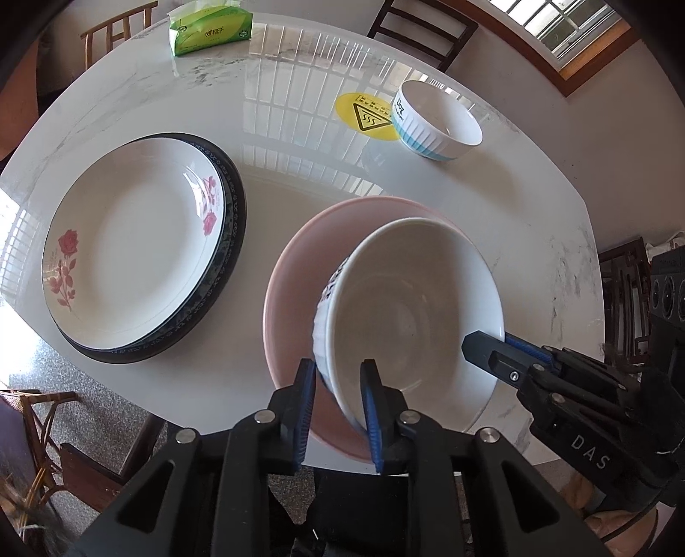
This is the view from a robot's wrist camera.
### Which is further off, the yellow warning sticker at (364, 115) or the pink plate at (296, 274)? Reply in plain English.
The yellow warning sticker sits farther back.

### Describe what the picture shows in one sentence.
Black gripper jaws hold a tilted white bowl over a pink dish on a glossy marble-patterned table, with stacked plates, a smaller bowl and a green tissue pack also on it.

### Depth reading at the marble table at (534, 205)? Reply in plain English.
34.2 centimeters.

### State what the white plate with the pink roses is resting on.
The rose-patterned plate is on top of a dark plate.

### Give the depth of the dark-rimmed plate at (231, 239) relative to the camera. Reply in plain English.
15.7 centimeters from the camera.

